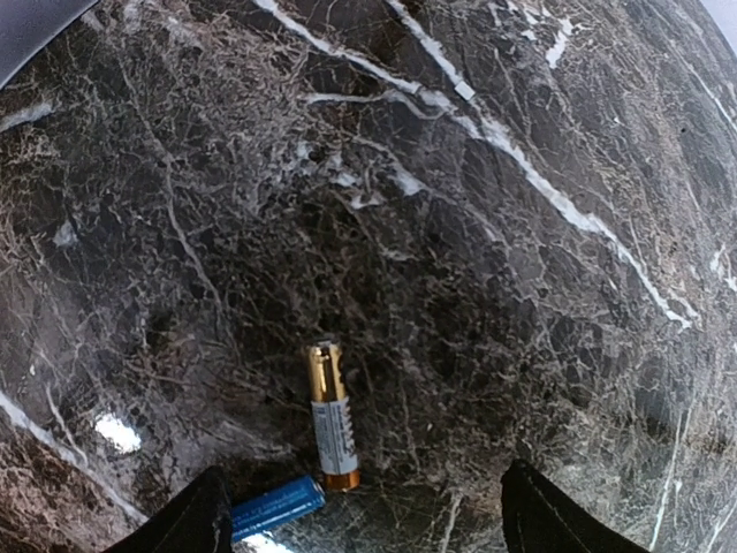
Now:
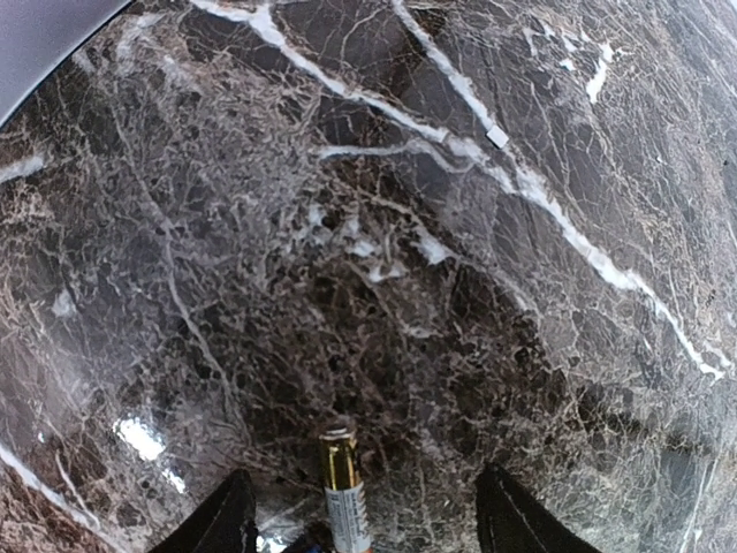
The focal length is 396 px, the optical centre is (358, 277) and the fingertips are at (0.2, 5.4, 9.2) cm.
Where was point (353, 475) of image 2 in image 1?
[339, 387]
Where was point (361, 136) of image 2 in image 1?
[343, 86]
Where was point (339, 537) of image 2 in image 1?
[325, 455]
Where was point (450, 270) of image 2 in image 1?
[424, 201]
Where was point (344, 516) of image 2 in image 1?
[331, 431]
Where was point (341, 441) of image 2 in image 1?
[327, 349]
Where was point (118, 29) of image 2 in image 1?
out of view
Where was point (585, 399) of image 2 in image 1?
[556, 330]
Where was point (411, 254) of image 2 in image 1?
[388, 185]
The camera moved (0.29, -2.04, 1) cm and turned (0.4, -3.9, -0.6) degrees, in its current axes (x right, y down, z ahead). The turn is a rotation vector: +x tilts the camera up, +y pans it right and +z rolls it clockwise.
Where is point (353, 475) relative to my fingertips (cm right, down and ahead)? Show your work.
Match in image 1: (339, 387)
Lens distortion: too large to triangulate
Estimated depth ≈ 9.1 cm
Right of the camera ≈ -0.1 cm
Down from the camera ≈ 4.9 cm
Offset = (right, down, depth) - fingertips = (-0.1, 4.9, 9.1) - (0.2, 5.4, 9.2) = (-0.3, -0.5, -0.1) cm
Would closing now pinch that exact spot? yes
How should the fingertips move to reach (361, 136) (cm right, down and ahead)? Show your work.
Match in image 1: (343, 86)
Lens distortion: too large to triangulate
Estimated depth ≈ 10.5 cm
Right of the camera ≈ 0.1 cm
Down from the camera ≈ -3.9 cm
Offset = (right, down, depth) - fingertips = (0.1, -3.9, 10.5) - (0.2, 5.4, 9.2) = (-0.1, -9.3, 1.3) cm
Would closing now pinch that exact spot? no
